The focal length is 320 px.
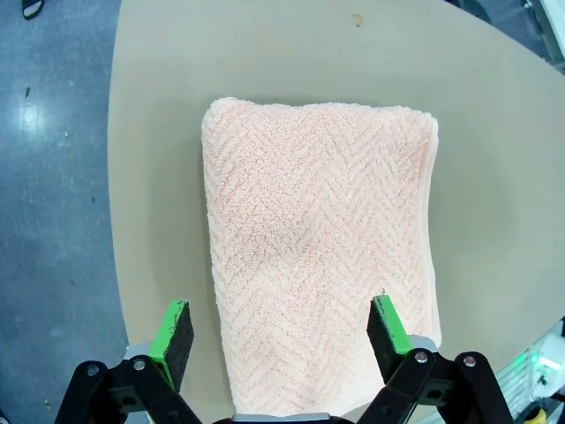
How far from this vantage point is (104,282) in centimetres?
98.9

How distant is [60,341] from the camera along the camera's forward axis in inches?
35.73

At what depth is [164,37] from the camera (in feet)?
0.82

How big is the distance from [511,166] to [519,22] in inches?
60.88

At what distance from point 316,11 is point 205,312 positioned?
32.8 cm

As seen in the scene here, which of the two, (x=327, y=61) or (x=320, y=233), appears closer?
(x=320, y=233)

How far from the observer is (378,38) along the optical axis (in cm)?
32.8

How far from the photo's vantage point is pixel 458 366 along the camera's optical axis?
8.4 centimetres

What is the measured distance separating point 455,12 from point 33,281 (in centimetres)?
142.1

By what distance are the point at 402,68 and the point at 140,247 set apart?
0.34 meters

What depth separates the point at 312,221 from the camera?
215mm

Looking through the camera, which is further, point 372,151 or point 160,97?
point 160,97

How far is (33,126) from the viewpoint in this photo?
91.0 cm

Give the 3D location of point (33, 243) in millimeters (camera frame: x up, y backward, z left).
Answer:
(-94, -901, 887)

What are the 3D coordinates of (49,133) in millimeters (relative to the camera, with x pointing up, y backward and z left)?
(305, -928, 850)

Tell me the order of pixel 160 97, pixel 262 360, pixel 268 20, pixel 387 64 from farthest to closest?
pixel 387 64 → pixel 268 20 → pixel 160 97 → pixel 262 360

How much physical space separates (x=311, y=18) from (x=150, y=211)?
0.842ft

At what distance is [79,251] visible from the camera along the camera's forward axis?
3.102 feet

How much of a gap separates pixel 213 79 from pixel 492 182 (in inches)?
15.24

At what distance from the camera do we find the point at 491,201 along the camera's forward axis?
383mm

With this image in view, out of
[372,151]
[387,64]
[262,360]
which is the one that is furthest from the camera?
[387,64]

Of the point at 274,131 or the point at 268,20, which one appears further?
the point at 268,20

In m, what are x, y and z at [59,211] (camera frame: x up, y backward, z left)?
(0.019, -0.918, 0.765)
